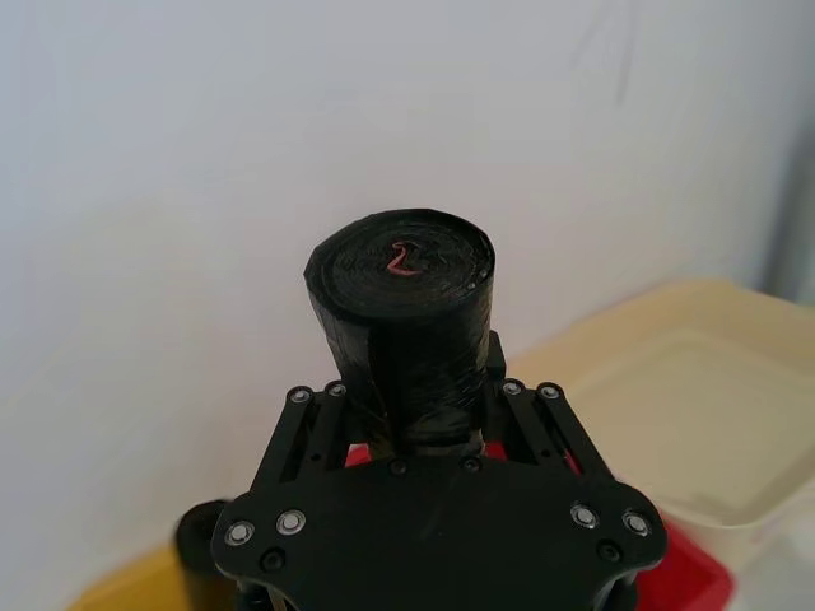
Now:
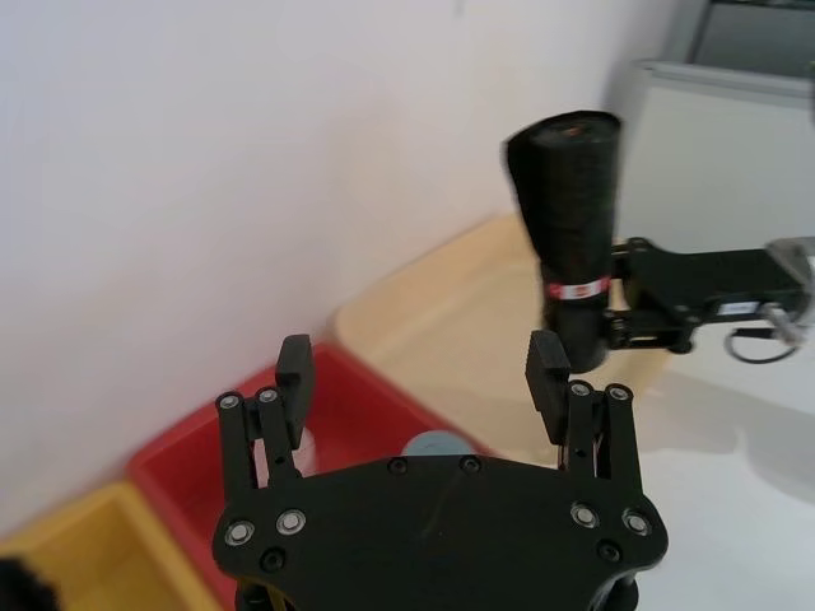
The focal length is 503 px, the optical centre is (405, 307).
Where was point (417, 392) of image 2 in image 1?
hidden
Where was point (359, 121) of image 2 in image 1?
[528, 196]
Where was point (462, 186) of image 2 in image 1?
[628, 251]
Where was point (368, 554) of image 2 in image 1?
on the gripper
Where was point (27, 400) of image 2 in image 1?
[268, 410]
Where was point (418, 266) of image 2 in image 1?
[583, 327]
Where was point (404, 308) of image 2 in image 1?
[568, 368]
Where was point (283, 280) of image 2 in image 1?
hidden
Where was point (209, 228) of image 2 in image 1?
hidden
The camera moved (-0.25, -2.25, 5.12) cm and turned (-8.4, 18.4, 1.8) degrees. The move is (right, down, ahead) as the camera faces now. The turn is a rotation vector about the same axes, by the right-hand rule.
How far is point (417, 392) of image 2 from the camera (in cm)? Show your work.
In image 1: hidden, so can't triangulate
Depth by eye ≈ 51.6 cm
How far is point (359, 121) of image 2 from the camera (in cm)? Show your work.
In image 1: (528, 196)
Lens distortion: small
Without the rotation = (528, 196) rotated by (8.4, -18.4, -1.8) degrees = (361, 117)
Disparity in y = 117 - 121 = -4 px, too small to triangulate
Depth by eye ≈ 39.3 cm
